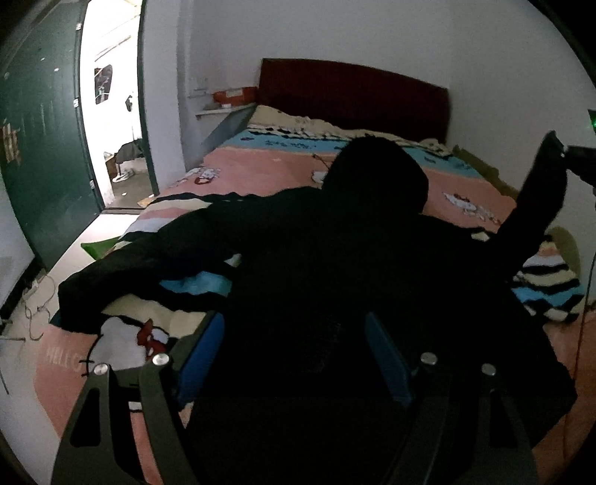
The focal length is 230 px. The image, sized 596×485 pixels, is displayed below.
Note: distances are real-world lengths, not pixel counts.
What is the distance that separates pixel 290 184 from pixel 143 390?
646 millimetres

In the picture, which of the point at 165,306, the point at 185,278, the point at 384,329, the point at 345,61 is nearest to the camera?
the point at 384,329

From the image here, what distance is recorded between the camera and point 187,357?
7.2 cm

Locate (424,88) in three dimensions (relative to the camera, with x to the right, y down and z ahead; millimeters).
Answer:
(972, -1217, 1179)

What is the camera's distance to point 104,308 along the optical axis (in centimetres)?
24.3

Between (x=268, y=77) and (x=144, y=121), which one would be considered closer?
(x=144, y=121)

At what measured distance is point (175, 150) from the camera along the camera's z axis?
110.3 cm

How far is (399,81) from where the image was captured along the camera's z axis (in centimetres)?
118.7

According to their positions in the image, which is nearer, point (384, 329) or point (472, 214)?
point (384, 329)

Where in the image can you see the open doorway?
[112,123]

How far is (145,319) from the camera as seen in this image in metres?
0.26

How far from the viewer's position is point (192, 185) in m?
0.61

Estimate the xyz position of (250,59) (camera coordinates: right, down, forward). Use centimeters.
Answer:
(-33.9, -145.6, 125.1)

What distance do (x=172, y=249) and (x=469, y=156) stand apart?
1713 millimetres

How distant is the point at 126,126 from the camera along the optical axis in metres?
1.71

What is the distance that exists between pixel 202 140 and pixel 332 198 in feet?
3.95

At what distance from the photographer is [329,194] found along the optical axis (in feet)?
1.61

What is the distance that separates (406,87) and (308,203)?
1.55 m
